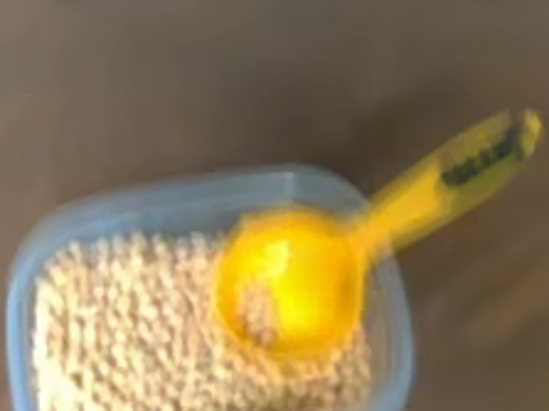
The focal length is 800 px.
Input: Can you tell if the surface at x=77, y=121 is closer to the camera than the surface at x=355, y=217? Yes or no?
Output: no
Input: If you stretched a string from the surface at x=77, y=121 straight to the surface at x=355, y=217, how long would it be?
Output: about 18.4 cm
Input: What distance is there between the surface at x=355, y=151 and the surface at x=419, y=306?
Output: about 9.2 cm
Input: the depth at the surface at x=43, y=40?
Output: about 46.4 cm
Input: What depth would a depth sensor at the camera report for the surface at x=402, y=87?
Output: about 45.8 cm
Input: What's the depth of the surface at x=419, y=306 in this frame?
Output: about 40.5 cm
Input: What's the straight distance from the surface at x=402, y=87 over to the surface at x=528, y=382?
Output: about 17.4 cm
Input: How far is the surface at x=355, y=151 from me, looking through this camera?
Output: about 44.0 cm
